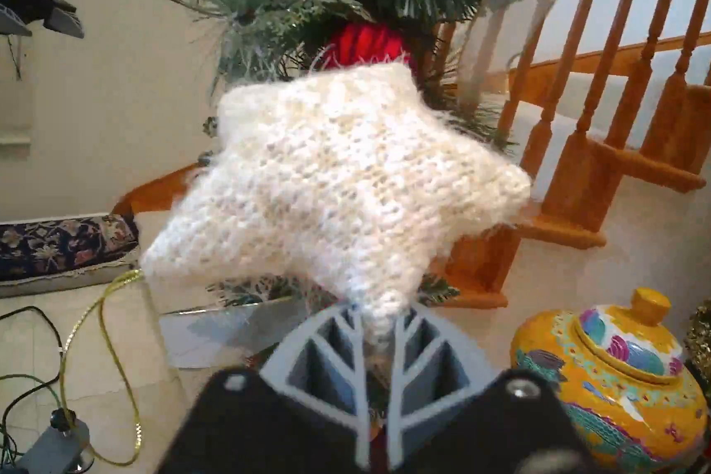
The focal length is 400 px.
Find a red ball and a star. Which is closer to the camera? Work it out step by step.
Red ball: pixel (364, 43), depth: about 29.0 cm
Star: pixel (338, 183), depth: about 11.2 cm
Compare the depths: 11.2 < 29.0
Answer: star
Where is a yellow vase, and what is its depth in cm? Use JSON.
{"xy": [610, 360], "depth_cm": 24.4}
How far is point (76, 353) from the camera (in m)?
1.086
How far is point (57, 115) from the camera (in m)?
1.321
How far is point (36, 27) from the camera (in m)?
1.164
